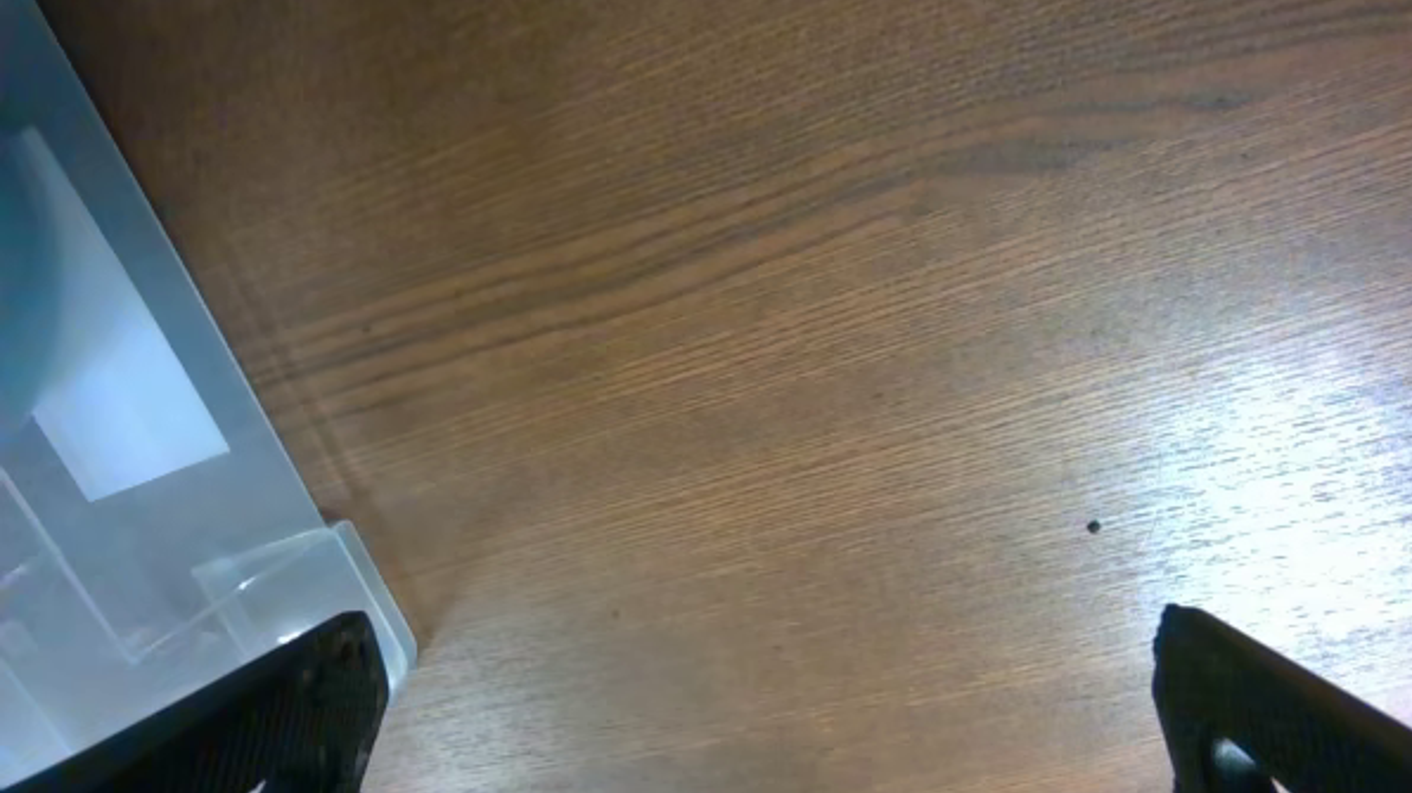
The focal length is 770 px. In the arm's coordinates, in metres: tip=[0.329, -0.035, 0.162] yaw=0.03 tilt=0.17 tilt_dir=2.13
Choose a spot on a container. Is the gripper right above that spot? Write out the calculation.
Container: at (176, 562)
Where the gripper would land: (798, 337)
Offset right in the image ≈ -0.247 m
Offset up in the image ≈ -0.100 m
Image right, in the arm's axes = (cos(yaw), sin(yaw)) = (cos(0.03), sin(0.03)) = (1.000, 0.030)
Image up, in the arm's axes = (-sin(yaw), cos(yaw)) = (-0.030, 1.000)
Move = offset right × image right + offset up × image up = -0.247 × (1.000, 0.030) + (-0.100) × (-0.030, 1.000) = (-0.244, -0.107) m
Target = tip + move = (0.329, -0.035) + (-0.244, -0.107) = (0.085, -0.142) m
Distance to move = √((-0.244)² + (-0.107)²) = 0.266 m
Lined up (within 0.02 m)? 0.266 ≥ 0.02, so no
